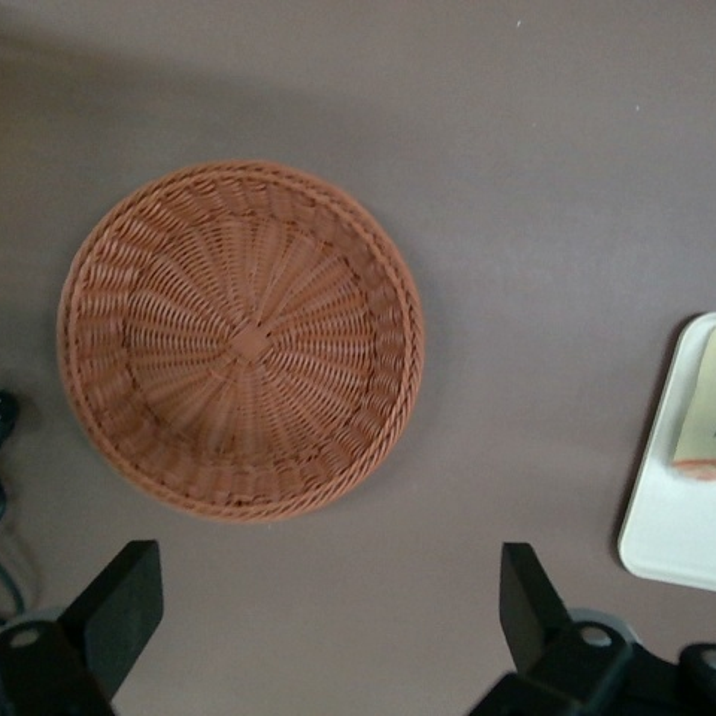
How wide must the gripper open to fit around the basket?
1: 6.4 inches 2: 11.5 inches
2
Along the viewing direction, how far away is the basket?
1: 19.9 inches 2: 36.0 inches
1
